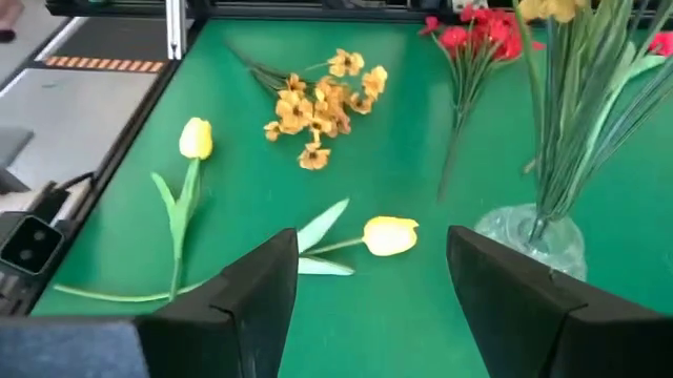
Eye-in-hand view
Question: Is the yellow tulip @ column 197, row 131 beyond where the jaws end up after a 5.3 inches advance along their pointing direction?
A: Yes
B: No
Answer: A

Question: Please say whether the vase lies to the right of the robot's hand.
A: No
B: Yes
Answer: B

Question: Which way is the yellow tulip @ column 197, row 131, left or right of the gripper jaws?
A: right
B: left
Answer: B

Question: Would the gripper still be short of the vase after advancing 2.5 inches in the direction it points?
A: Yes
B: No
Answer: A

